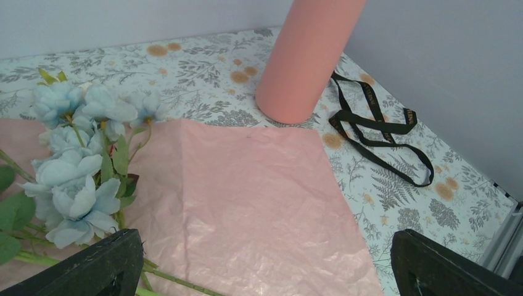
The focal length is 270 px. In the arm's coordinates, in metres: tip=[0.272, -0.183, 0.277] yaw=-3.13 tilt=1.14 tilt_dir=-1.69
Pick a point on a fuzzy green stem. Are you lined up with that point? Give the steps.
Fuzzy green stem: pixel (4, 156)
Going straight down, the gripper lands: below the image
Error right in the image ≈ -0.263 m
Error up in the image ≈ 0.160 m
Image right, in the arm's axes = (cos(yaw), sin(yaw)) = (cos(-3.13), sin(-3.13)) = (-1.000, -0.012)
Image up, in the arm's axes = (-sin(yaw), cos(yaw)) = (0.012, -1.000)
Move = error right × image right + error up × image up = -0.263 × (-1.000, -0.012) + 0.160 × (0.012, -1.000) = (0.265, -0.157) m
New position = tip + move = (0.272, -0.183) + (0.265, -0.157) = (0.537, -0.340) m
Distance to move = √(0.265² + (-0.157)²) = 0.308 m
Lined up (within 0.02 m)? 0.308 ≥ 0.02, so no
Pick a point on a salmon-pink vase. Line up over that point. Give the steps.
Salmon-pink vase: pixel (320, 21)
Going straight down, the gripper lands: below the image
Error right in the image ≈ 0.096 m
Error up in the image ≈ 0.340 m
Image right, in the arm's axes = (cos(yaw), sin(yaw)) = (cos(-3.13), sin(-3.13)) = (-1.000, -0.012)
Image up, in the arm's axes = (-sin(yaw), cos(yaw)) = (0.012, -1.000)
Move = error right × image right + error up × image up = 0.096 × (-1.000, -0.012) + 0.340 × (0.012, -1.000) = (-0.092, -0.341) m
New position = tip + move = (0.272, -0.183) + (-0.092, -0.341) = (0.180, -0.524) m
Distance to move = √((-0.092)² + (-0.341)²) = 0.353 m
Lined up to begin with (within 0.02 m)? 0.353 ≥ 0.02, so no
